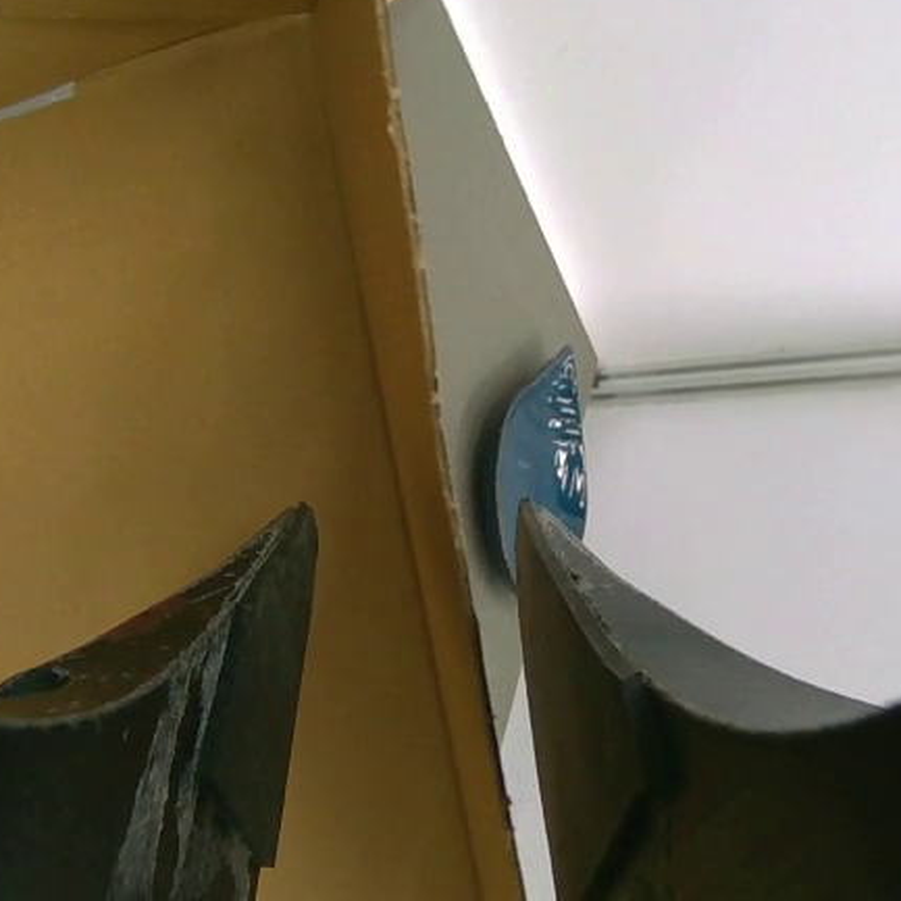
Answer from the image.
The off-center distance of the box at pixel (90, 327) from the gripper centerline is 7.8 centimeters left.
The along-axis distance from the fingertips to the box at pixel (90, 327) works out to 5.9 centimeters.
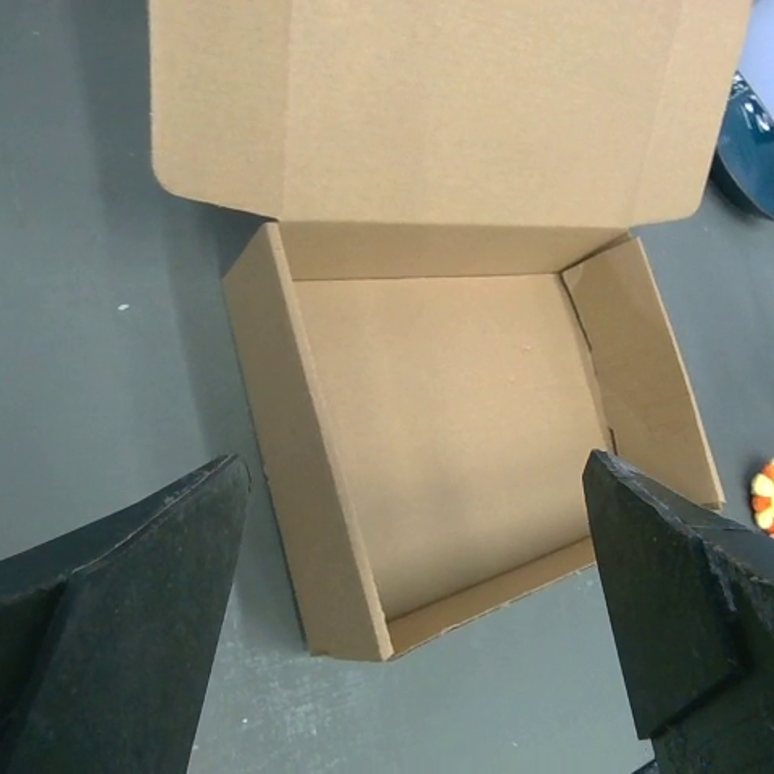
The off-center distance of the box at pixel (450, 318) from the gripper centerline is 2.2 centimeters right.
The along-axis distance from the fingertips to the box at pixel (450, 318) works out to 19.6 centimeters.
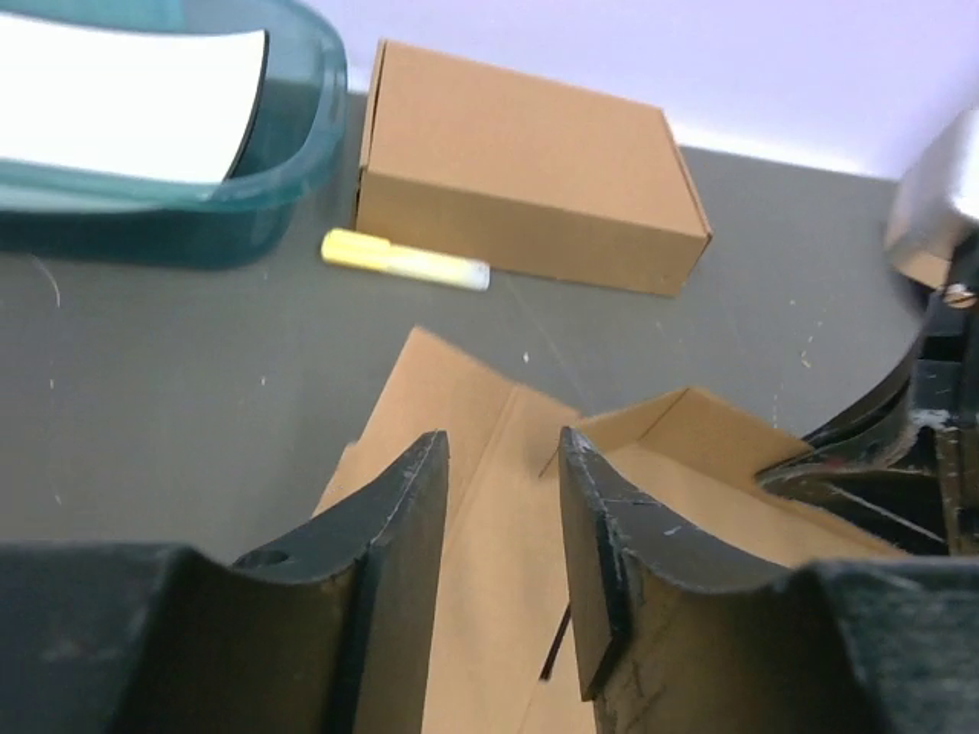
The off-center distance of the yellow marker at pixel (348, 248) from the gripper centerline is 10.5 centimeters left.
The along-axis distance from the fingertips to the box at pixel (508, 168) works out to 30.6 centimeters.
